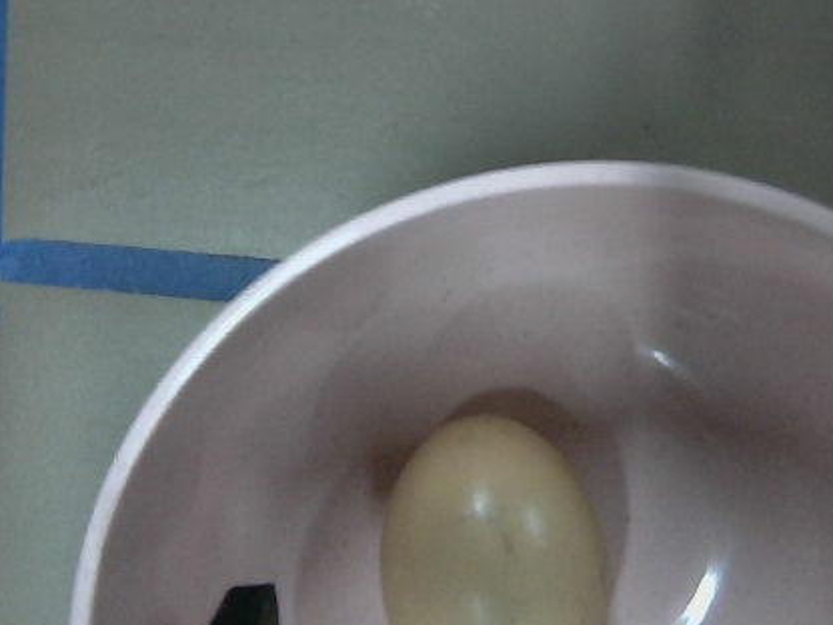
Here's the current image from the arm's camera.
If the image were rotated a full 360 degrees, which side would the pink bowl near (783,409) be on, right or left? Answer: right
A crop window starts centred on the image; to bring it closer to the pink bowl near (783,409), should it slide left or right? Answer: right
